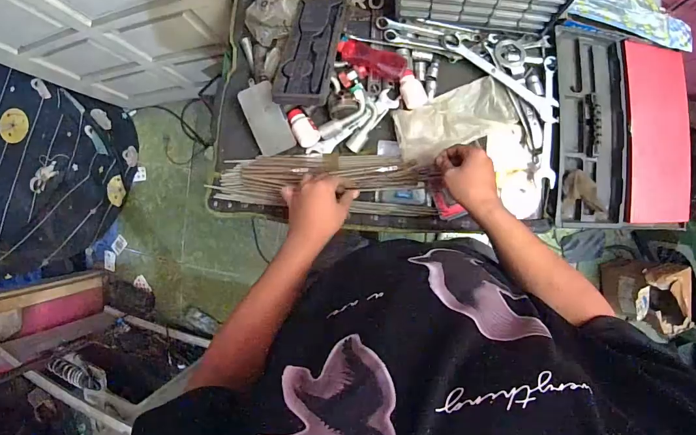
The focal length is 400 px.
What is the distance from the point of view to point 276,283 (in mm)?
497

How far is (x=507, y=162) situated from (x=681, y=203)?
16.64 inches

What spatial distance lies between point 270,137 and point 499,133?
41.9 centimetres

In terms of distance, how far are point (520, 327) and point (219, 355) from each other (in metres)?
0.323

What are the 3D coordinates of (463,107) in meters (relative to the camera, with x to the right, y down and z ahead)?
(0.210, -0.197, 0.692)

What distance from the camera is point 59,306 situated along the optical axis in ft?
4.161

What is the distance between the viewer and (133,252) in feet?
5.258

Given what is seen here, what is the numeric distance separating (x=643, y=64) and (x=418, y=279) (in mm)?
682

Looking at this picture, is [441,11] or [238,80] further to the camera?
[238,80]

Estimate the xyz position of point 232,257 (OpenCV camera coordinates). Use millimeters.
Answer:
(-466, 172, 1592)

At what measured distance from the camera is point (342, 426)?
0.243 metres

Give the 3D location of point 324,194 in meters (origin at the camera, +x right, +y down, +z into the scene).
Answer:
(-0.034, -0.033, 0.595)

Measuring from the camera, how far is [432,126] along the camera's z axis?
2.243 ft

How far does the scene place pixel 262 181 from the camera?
73.1 centimetres

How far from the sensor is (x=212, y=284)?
1557mm

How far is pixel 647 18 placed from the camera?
57.4 centimetres

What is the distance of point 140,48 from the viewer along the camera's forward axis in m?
0.953

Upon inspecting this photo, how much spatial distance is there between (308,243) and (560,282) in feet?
1.086

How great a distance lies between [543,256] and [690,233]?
1.020 m
